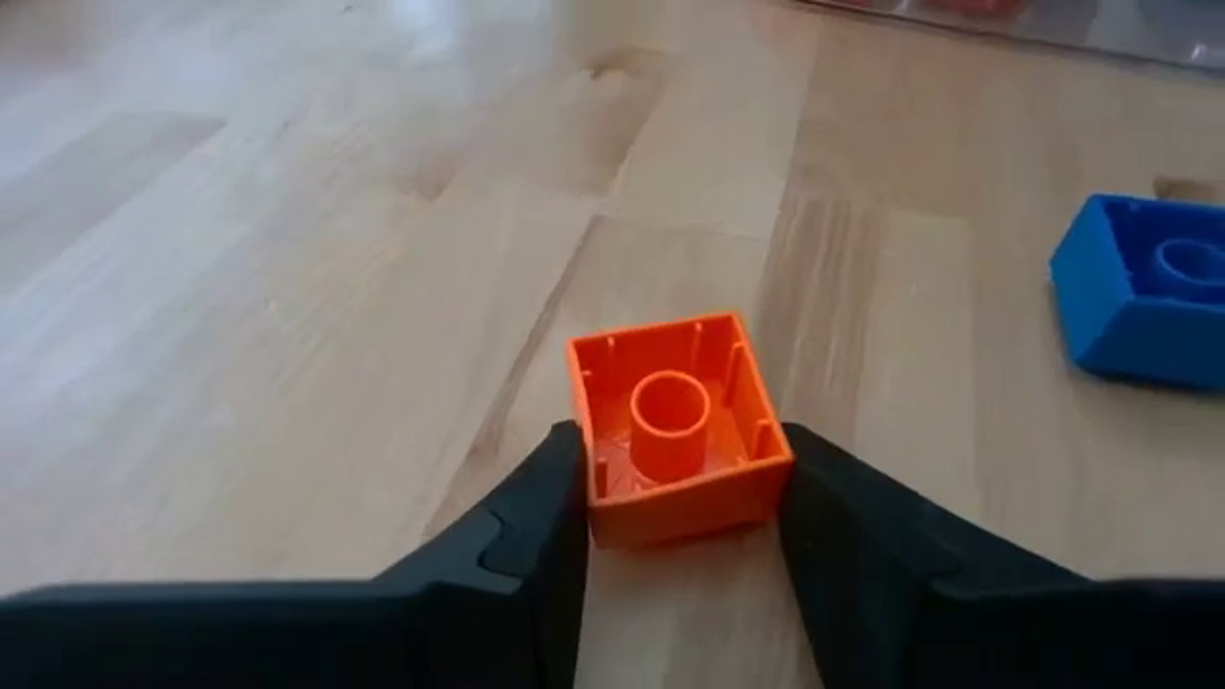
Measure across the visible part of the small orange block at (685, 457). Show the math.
Actual span ≈ 3.5 cm
Opposite edges: (663, 324), (698, 534)
Span in the image = √((698 - 663)² + (534 - 324)²) = 213 px
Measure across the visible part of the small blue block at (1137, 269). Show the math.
Actual span ≈ 3.7 cm
Opposite edges: (1137, 200), (1137, 377)
Span in the image = 377 - 200 = 177 px
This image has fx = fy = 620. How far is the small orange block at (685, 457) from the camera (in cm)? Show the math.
Depth = focal length × actual span / span in the image = 620 × 3.5 / 213 = 10.2 cm
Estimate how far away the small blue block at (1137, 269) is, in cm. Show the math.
Depth = focal length × actual span / span in the image = 620 × 3.7 / 177 = 13.0 cm
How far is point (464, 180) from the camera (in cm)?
18.2
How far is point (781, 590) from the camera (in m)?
0.103
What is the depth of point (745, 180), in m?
0.175
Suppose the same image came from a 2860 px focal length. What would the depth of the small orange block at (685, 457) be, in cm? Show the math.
Depth = focal length × actual span / span in the image = 2860 × 3.5 / 213 = 47.0 cm
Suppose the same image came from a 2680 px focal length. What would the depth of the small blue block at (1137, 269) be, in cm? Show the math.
Depth = focal length × actual span / span in the image = 2680 × 3.7 / 177 = 56.0 cm
